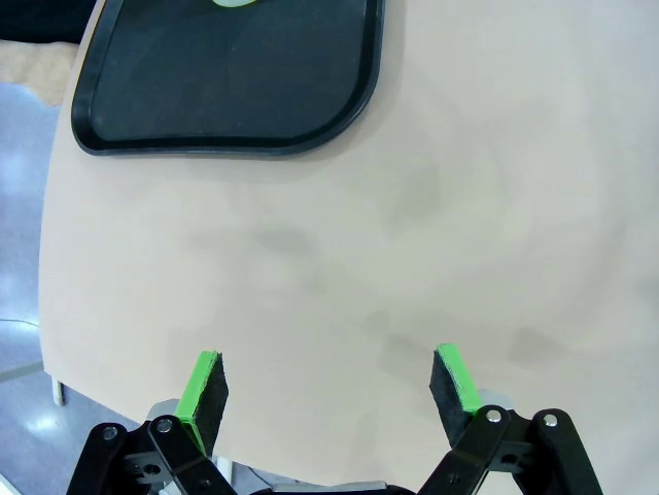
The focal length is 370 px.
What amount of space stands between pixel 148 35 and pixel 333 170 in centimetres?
20.9

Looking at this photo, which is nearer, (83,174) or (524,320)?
(524,320)

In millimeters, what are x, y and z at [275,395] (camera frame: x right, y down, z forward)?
(-35, 93, 233)

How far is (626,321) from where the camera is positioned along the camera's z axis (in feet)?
0.59

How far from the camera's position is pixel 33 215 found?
139.3 centimetres

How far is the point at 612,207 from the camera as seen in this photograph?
0.18 meters

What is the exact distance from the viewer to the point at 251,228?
0.23 m

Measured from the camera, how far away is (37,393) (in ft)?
4.75

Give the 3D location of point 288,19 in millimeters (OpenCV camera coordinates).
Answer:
(-28, -164, 224)

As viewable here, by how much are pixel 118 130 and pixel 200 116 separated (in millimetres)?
82

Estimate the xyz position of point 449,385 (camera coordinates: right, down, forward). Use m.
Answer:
(0.038, 0.041, 0.109)

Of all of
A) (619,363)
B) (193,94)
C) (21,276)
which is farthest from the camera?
(21,276)

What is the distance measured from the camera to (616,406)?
0.589ft

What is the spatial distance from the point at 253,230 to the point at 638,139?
0.27 meters

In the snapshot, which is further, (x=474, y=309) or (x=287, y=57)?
(x=287, y=57)

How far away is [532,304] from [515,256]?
0.101ft

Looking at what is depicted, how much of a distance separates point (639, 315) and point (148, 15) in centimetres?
44.3

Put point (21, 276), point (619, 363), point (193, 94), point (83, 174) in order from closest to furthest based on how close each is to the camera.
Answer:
point (619, 363)
point (193, 94)
point (83, 174)
point (21, 276)

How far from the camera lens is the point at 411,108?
0.21 metres

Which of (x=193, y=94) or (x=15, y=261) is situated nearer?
(x=193, y=94)

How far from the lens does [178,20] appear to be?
0.25m

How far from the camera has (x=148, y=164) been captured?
0.832 feet

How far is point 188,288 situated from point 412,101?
191 mm
